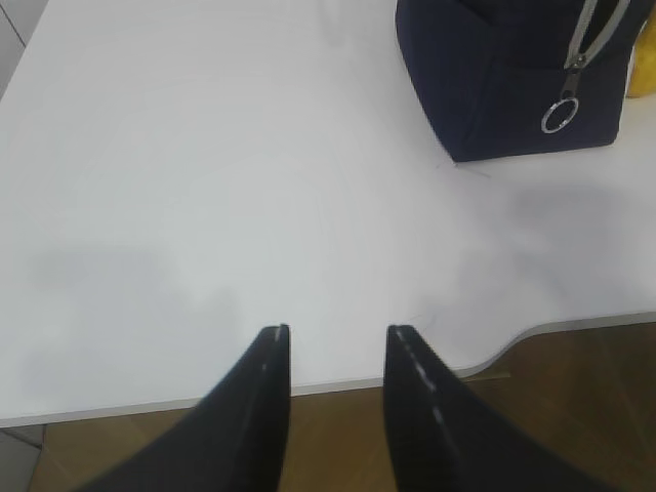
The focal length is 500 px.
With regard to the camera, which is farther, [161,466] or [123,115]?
[123,115]

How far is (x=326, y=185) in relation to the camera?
34.6 cm

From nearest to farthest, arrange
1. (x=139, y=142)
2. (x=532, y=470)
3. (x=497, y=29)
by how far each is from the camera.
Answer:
(x=532, y=470) < (x=497, y=29) < (x=139, y=142)

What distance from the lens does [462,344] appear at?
28.4cm

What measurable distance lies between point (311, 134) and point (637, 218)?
0.222m

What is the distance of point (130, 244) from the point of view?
330 millimetres

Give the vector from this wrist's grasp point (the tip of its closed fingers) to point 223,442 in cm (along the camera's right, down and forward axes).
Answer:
(-1.7, -0.5, -4.9)

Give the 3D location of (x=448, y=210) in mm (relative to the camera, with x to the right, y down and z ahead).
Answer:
(79, -12, 330)

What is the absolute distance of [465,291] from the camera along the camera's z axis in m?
0.300

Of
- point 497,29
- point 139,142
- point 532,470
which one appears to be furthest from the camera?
point 139,142

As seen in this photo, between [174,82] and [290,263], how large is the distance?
195 mm

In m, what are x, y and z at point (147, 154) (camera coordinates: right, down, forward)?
(-0.132, -0.055, 0.370)

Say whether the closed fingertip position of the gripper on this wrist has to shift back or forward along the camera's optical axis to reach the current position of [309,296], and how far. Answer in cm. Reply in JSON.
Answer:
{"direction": "forward", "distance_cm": 18.4}

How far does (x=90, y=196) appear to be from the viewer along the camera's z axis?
352 mm

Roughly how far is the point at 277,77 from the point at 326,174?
10.7 cm

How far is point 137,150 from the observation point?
0.372 metres

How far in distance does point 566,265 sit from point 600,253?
0.023 meters

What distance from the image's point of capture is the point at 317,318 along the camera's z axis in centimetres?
29.7

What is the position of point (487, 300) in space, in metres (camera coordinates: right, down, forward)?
(0.094, 0.042, 0.297)

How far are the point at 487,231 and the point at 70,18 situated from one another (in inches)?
15.89

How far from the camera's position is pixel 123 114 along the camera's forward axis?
39.2cm

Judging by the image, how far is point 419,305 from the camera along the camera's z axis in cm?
29.7

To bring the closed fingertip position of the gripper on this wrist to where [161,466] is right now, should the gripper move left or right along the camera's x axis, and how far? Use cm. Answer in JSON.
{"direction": "left", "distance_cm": 2.4}

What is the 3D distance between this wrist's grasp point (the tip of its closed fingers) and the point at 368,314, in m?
0.179

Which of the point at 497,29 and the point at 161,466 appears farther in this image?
the point at 497,29

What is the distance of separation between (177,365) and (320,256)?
10.5cm

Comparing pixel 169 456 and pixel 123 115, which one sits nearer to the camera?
pixel 169 456
